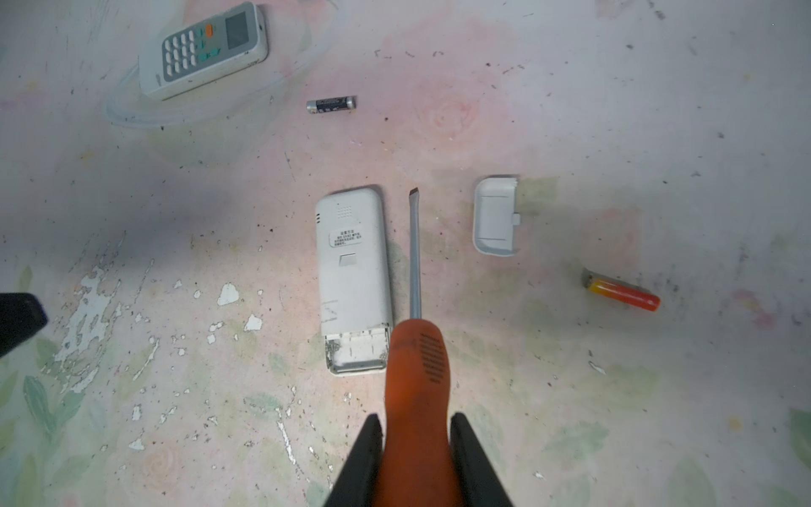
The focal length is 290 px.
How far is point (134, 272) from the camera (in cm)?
27.2
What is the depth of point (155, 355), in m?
0.256
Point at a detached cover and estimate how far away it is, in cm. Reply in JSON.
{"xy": [495, 216], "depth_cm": 22.1}
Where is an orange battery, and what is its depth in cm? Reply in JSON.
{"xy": [623, 292], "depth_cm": 19.2}
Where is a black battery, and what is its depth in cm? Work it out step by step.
Pixel: (330, 104)
Opposite edges: (306, 107), (356, 102)
Apparent size = sqrt((356 - 306)^2 + (107 - 102)^2) = 50 px
Actual size: about 4.6 cm
Depth = focal length * actual size / apparent size = 290 * 4.6 / 50 = 26.7 cm
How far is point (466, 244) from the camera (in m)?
0.223
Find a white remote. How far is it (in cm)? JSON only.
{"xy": [353, 263], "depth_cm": 22.0}
